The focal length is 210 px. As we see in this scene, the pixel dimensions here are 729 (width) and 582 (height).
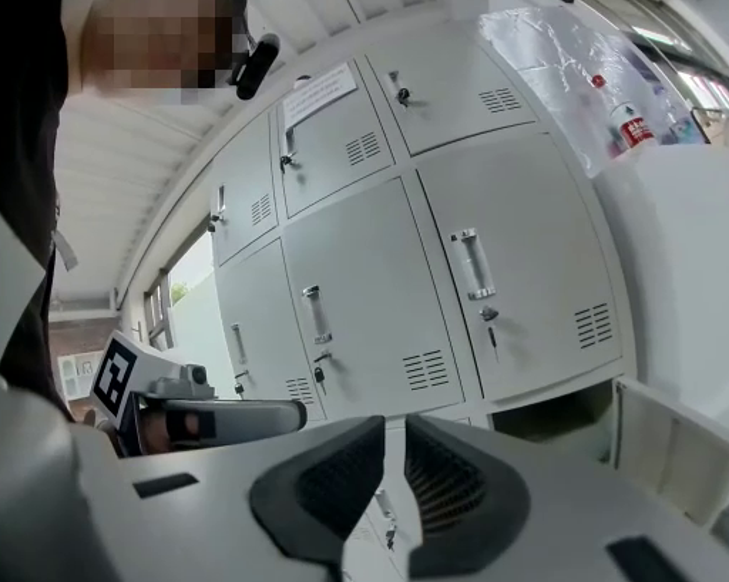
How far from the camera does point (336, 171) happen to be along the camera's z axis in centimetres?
43.8

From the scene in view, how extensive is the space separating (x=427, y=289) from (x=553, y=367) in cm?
24.2

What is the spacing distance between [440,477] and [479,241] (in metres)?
0.32

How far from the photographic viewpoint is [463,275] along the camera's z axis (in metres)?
0.31

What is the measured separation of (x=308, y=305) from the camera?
0.43 metres

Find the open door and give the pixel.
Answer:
(672, 446)

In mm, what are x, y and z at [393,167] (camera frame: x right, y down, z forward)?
(51, -238, 385)

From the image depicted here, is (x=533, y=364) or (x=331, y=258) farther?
(x=331, y=258)

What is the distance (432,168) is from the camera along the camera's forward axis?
13.77 inches

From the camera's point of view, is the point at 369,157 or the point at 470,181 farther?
the point at 369,157

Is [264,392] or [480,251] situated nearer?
[480,251]

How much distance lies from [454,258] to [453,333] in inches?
4.82

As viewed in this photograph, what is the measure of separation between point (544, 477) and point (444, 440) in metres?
0.04

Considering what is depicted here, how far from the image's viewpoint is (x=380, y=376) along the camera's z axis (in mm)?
364

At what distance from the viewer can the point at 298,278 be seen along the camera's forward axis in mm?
453

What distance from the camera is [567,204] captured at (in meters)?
0.25

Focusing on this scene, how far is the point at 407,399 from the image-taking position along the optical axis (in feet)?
1.12

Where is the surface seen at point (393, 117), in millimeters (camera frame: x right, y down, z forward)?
(51, -369, 393)
